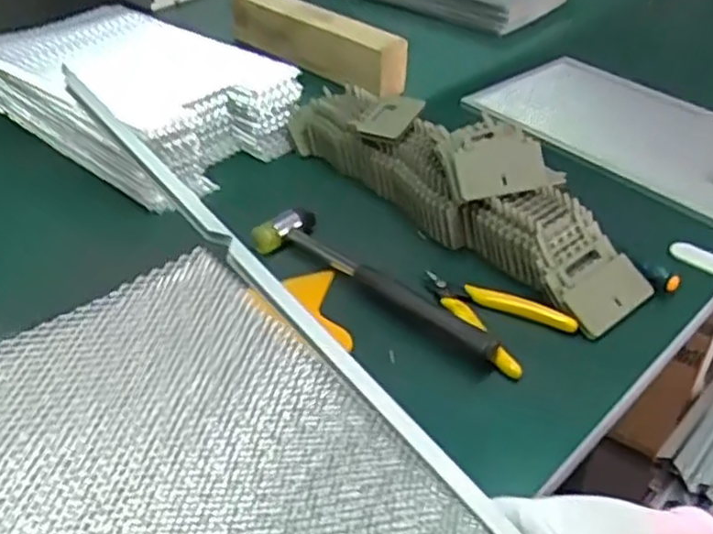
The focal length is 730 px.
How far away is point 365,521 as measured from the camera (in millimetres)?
359

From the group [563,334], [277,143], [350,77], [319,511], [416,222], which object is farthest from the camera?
[350,77]

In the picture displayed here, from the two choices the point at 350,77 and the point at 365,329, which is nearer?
the point at 365,329

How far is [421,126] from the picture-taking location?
2.355 ft

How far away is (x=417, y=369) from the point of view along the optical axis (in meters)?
0.52

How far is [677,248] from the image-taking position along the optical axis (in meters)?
0.65

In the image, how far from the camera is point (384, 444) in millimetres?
382

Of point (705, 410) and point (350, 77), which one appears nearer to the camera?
point (705, 410)

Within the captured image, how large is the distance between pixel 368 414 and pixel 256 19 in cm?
70.7

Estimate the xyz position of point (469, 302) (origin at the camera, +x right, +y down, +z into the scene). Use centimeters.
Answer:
(9.1, 2.9, 58.2)

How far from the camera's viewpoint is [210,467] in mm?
369

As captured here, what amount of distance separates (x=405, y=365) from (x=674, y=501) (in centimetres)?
29.4

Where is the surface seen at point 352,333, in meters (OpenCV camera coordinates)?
(-0.003, 0.051, 0.557)

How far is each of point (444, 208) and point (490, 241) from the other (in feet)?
0.16

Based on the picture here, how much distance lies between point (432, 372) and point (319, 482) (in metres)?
0.16

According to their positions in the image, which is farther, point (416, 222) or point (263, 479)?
point (416, 222)

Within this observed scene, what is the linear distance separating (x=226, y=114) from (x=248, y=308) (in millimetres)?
378

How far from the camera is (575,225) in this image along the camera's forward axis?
0.60m

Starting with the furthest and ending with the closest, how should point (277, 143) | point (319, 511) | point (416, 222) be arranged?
point (277, 143)
point (416, 222)
point (319, 511)

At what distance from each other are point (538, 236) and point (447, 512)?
0.934ft

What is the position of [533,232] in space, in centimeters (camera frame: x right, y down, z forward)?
(14.4, -2.8, 59.0)

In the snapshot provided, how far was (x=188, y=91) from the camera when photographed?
2.735 ft

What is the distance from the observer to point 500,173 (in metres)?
0.61
